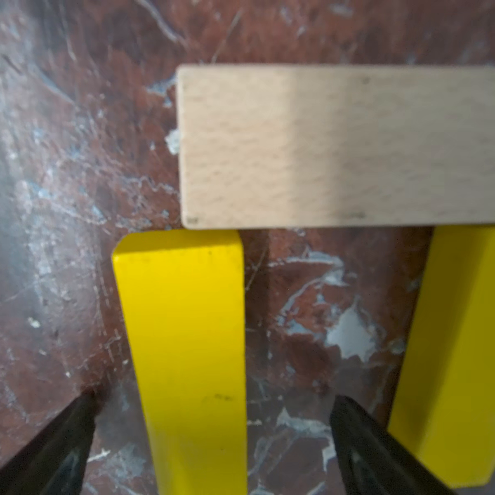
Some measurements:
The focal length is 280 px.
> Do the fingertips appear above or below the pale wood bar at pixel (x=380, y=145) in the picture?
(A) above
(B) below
(B) below
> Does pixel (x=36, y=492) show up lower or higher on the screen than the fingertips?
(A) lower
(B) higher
(A) lower
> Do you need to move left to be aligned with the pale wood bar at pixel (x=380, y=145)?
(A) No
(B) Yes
(A) No
